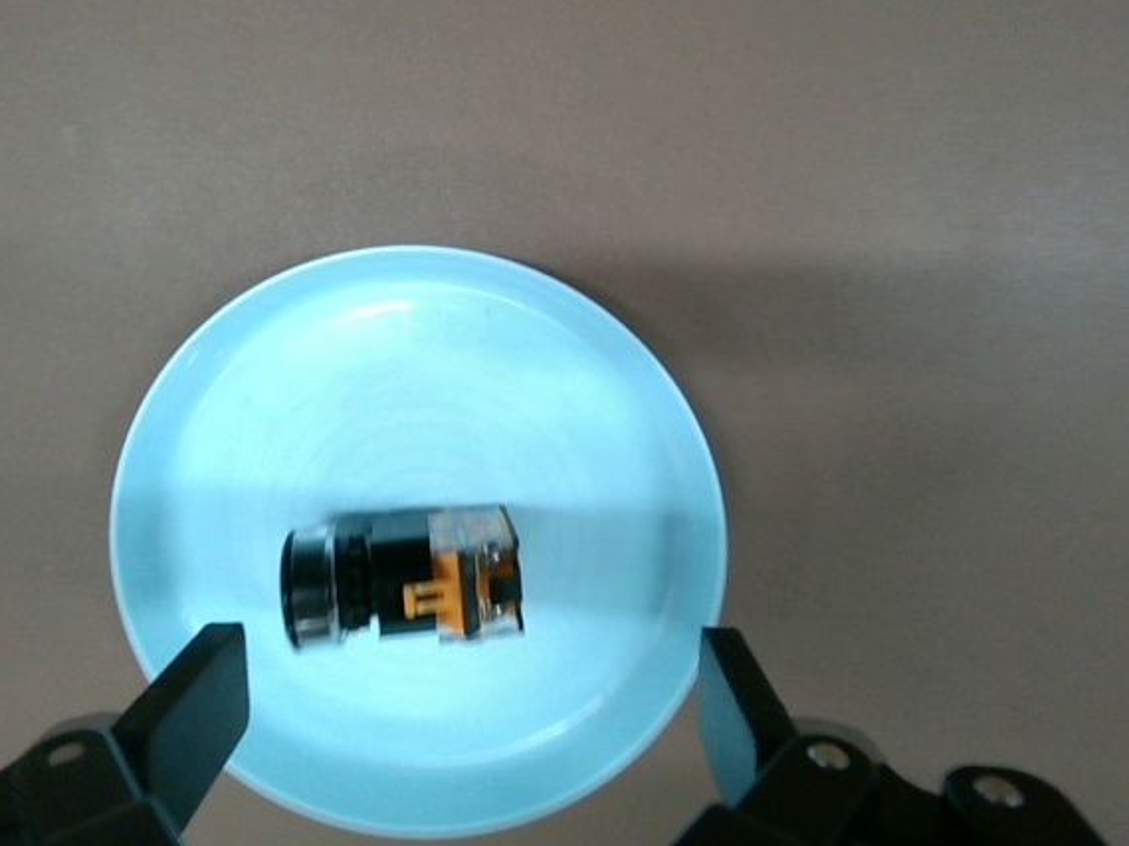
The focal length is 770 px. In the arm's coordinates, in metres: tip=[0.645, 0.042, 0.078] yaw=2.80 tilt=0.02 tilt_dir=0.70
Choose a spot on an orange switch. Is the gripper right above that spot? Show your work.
Orange switch: pixel (407, 579)
Spot straight below the gripper: (486, 581)
Error right in the image ~ -0.022 m
Error up in the image ~ 0.001 m
Image right, in the arm's axes = (cos(yaw), sin(yaw)) = (cos(2.80), sin(2.80)) = (-0.942, 0.335)
Image up, in the arm's axes = (-sin(yaw), cos(yaw)) = (-0.335, -0.942)
Move = error right * image right + error up * image up = -0.022 * (-0.942, 0.335) + 0.001 * (-0.335, -0.942) = (0.020, -0.008) m
Goal = tip + move = (0.645, 0.042) + (0.020, -0.008) = (0.665, 0.034) m
Distance to move = sqrt(0.020**2 + (-0.008)**2) = 0.022 m
Lined up (within 0.02 m)? 0.022 >= 0.02, so no
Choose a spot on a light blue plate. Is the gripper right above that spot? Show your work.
Light blue plate: pixel (161, 432)
Spot straight below the gripper: (486, 581)
Error right in the image ~ -0.096 m
Error up in the image ~ 0.042 m
Image right, in the arm's axes = (cos(yaw), sin(yaw)) = (cos(2.80), sin(2.80)) = (-0.942, 0.335)
Image up, in the arm's axes = (-sin(yaw), cos(yaw)) = (-0.335, -0.942)
Move = error right * image right + error up * image up = -0.096 * (-0.942, 0.335) + 0.042 * (-0.335, -0.942) = (0.076, -0.072) m
Goal = tip + move = (0.645, 0.042) + (0.076, -0.072) = (0.721, -0.030) m
Distance to move = sqrt(0.076**2 + (-0.072)**2) = 0.105 m
Lined up (within 0.02 m)? 0.105 >= 0.02, so no
